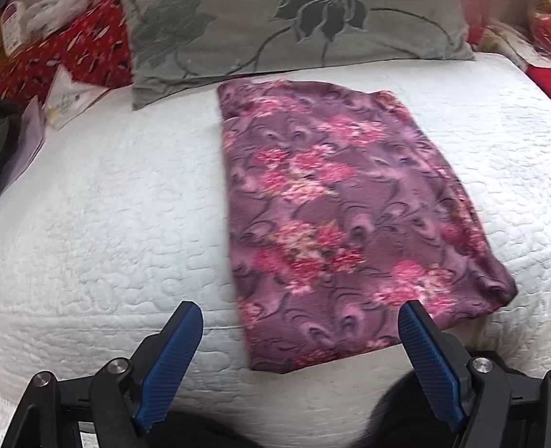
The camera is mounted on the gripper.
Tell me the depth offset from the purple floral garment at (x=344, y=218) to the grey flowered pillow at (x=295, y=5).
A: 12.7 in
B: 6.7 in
B
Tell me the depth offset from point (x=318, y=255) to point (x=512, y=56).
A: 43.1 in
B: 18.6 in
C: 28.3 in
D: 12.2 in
D
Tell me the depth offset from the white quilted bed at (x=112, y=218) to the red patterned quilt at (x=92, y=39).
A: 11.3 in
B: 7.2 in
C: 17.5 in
B
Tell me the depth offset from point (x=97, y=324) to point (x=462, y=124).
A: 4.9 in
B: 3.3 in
B
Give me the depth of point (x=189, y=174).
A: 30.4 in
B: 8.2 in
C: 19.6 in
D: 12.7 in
D
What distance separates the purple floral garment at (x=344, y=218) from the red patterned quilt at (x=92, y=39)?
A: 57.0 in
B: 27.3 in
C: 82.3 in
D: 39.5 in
B
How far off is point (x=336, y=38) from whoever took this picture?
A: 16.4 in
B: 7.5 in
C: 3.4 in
A
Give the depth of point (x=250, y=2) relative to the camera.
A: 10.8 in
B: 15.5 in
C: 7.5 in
B
